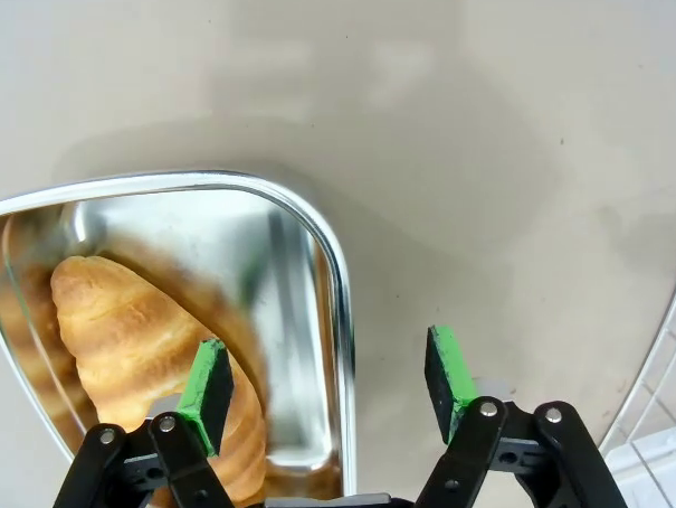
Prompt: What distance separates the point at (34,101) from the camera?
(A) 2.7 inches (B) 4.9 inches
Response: (B)

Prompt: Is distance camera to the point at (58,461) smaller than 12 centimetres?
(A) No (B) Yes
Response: (A)

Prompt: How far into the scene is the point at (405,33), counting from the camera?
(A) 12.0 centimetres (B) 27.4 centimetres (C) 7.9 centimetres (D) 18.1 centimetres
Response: (A)

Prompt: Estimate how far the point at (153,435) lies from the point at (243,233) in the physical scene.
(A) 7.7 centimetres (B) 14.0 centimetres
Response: (A)

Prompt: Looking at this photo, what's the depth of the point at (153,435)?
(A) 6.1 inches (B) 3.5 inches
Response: (B)

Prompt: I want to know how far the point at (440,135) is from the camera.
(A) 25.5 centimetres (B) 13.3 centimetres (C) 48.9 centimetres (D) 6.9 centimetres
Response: (B)

